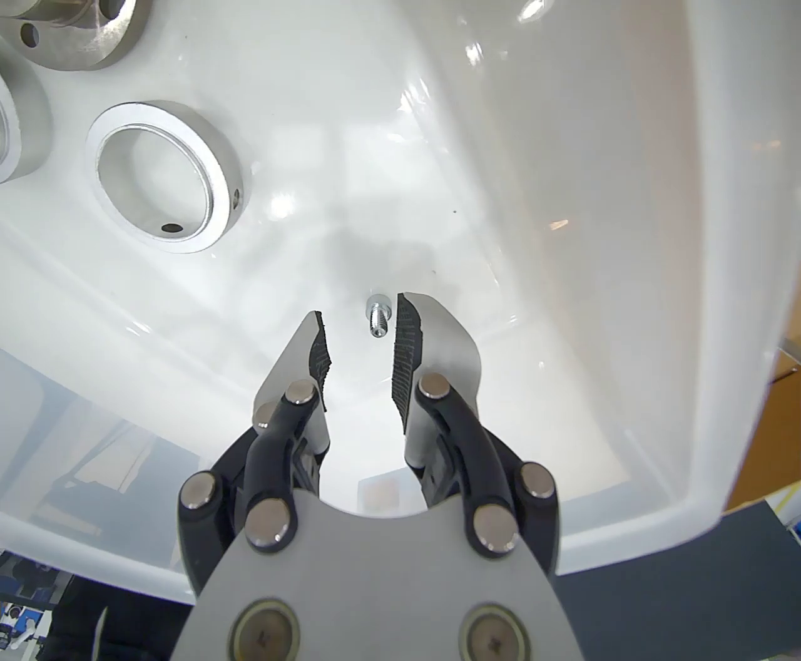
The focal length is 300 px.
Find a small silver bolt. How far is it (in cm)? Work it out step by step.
Pixel: (377, 322)
Edge pixels: (379, 294), (379, 338)
Size in the image = 338 − 294 = 44 px
Real size ≈ 2.1 cm
Distance from the camera = focal length × real size ÷ size in the image = 300 × 2.1 ÷ 44 = 14.3 cm
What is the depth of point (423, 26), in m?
0.08
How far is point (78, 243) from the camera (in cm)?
12.5
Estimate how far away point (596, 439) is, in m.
0.23
